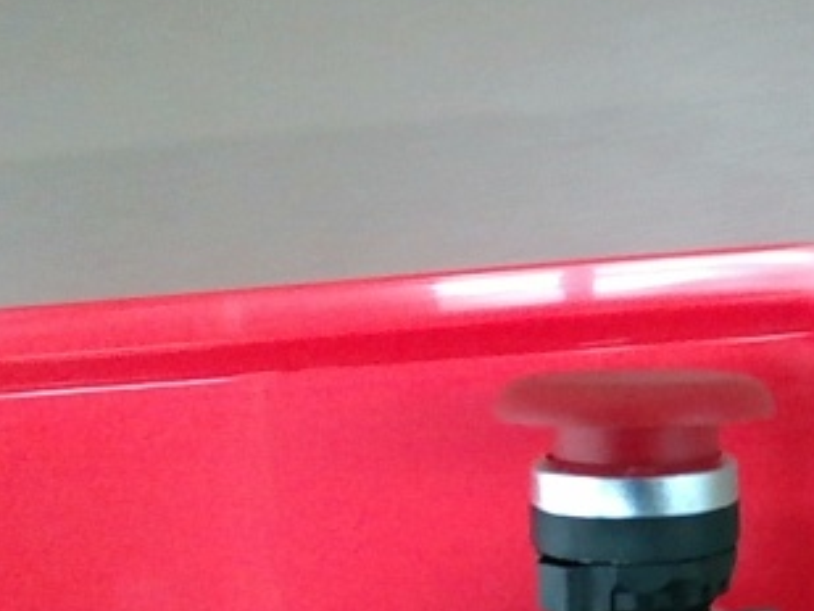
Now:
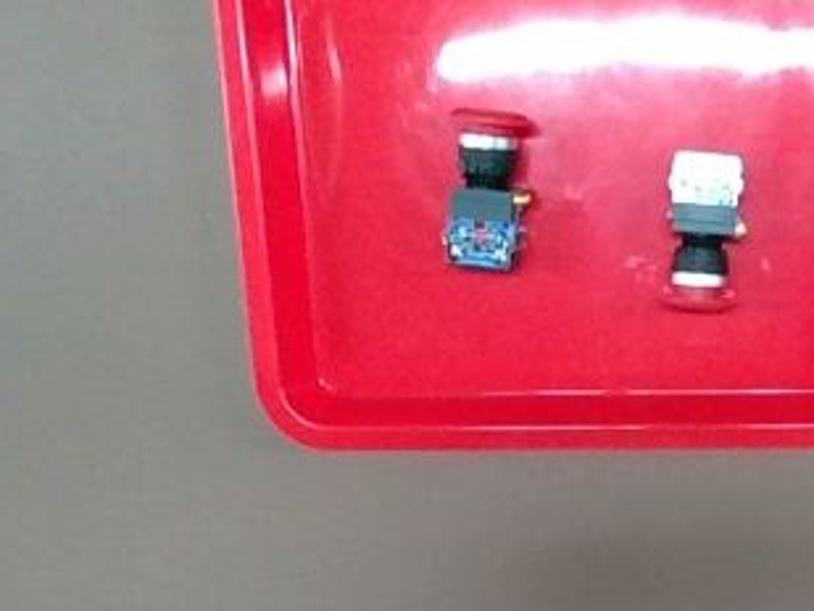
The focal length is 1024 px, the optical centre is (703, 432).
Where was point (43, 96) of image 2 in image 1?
out of view
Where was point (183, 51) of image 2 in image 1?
out of view
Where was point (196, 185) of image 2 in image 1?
out of view
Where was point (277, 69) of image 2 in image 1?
out of view
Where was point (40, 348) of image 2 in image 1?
out of view
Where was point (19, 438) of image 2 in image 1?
out of view
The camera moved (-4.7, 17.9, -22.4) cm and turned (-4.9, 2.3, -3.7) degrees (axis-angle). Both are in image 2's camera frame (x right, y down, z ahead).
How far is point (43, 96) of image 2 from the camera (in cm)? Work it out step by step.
Same point in image 1: out of view, so can't triangulate
Depth ≈ 51.9 cm
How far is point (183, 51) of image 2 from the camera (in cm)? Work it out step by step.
Same point in image 1: out of view, so can't triangulate
Depth ≈ 51.5 cm
